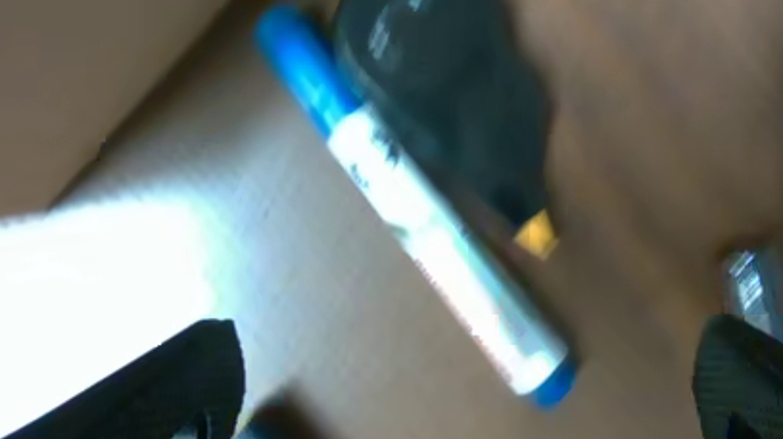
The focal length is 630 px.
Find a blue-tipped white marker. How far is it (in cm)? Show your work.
Position in the image: (526, 349)
Edge pixels: (261, 18), (563, 397)
Size in pixels = √((563 − 261)² + (397 − 18)²) = 485 px
Actual size ≈ 14.0 cm
Distance = focal length × actual size / size in pixels = 630 × 14.0 / 485 = 18.2 cm
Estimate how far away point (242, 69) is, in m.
0.191
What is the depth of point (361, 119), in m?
0.177
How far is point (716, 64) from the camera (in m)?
0.198
